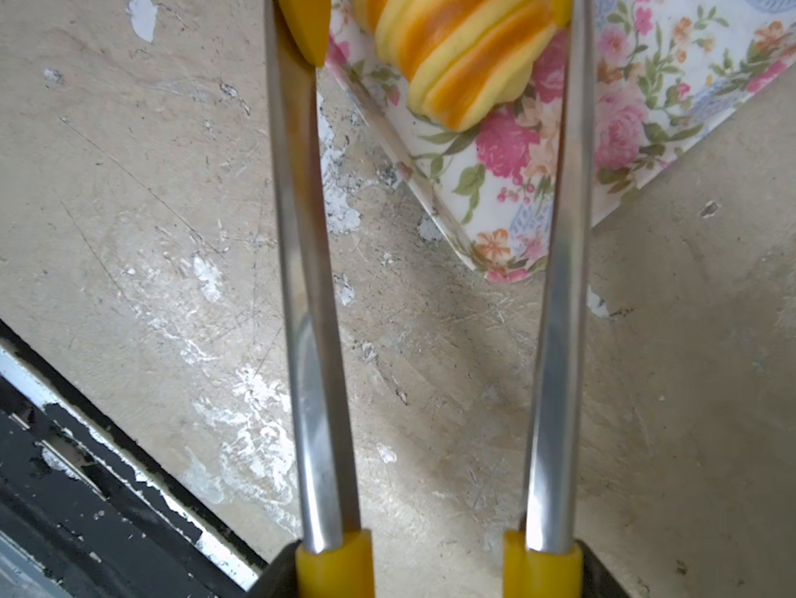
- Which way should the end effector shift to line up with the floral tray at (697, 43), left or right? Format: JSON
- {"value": "right"}
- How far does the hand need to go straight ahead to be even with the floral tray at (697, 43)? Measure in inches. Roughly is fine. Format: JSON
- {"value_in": 6}
